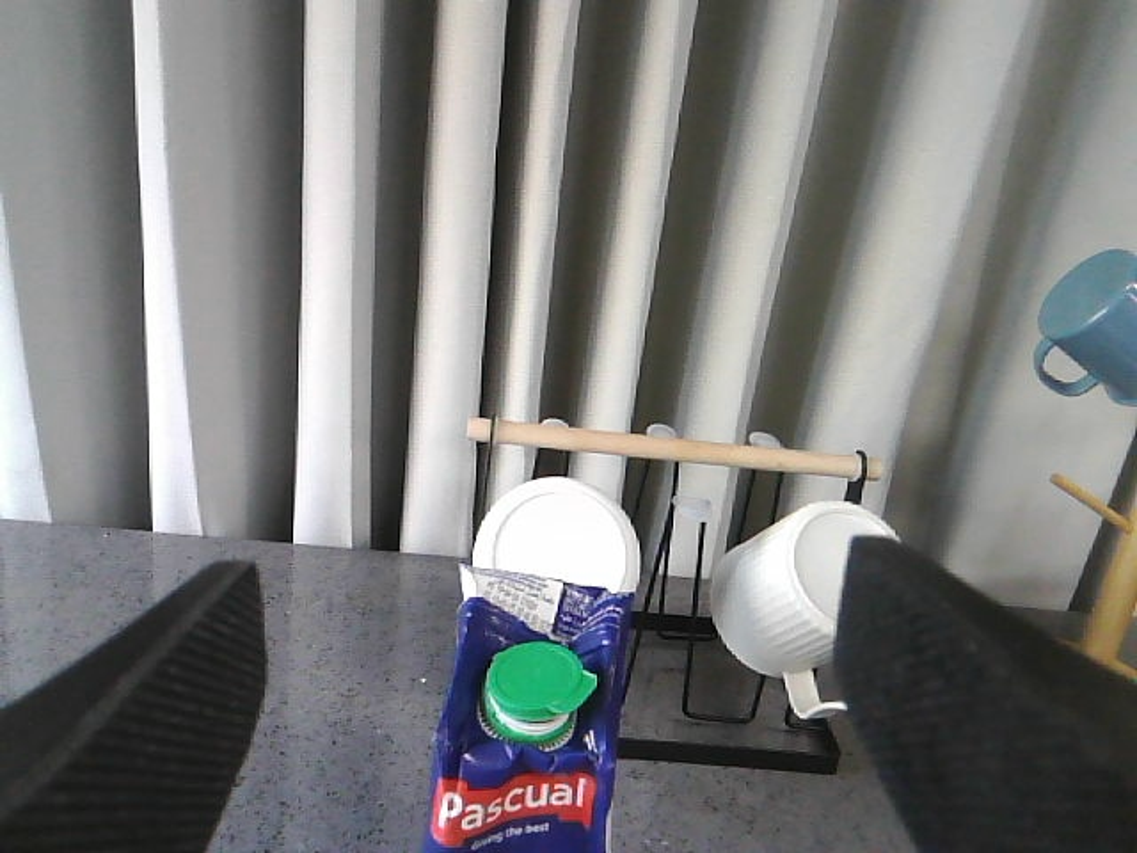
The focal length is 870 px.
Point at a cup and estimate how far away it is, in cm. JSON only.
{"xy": [1088, 315], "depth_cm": 50.6}
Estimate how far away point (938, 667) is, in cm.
8.2
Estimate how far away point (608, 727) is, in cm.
26.9
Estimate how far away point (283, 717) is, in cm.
50.7
